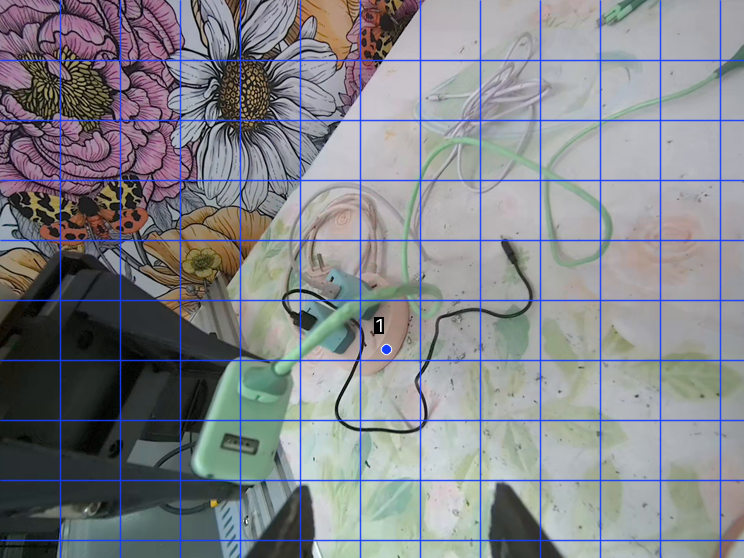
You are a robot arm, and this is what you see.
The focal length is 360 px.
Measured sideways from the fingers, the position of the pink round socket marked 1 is 1.1 cm to the left.
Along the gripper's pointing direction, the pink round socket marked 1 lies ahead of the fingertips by 23.4 cm.
